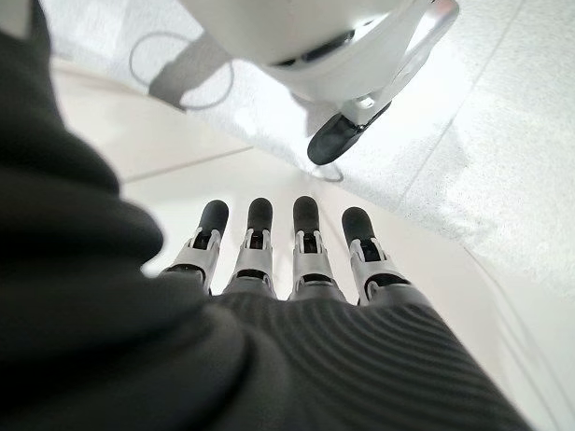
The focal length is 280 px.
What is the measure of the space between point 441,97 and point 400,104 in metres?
0.060

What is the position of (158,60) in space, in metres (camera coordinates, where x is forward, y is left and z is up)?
(0.529, 0.257, 0.309)

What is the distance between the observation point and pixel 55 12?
54.0 cm

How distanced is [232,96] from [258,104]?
0.052 meters

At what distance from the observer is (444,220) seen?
1.703ft

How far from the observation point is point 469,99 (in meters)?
0.466

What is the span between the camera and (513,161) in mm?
475

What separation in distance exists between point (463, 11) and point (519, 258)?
0.410m

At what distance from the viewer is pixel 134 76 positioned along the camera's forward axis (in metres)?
0.545

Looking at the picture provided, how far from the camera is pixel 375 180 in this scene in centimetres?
52.4

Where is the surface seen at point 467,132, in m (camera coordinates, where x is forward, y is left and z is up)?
(0.478, -0.288, 0.134)

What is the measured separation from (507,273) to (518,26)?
0.392 metres

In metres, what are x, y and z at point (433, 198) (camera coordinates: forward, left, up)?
(0.513, -0.253, 0.030)

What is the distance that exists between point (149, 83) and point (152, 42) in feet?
0.247

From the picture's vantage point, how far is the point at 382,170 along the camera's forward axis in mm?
517

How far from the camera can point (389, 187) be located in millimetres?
522

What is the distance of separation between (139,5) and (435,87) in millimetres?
559

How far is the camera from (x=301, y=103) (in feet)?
1.671
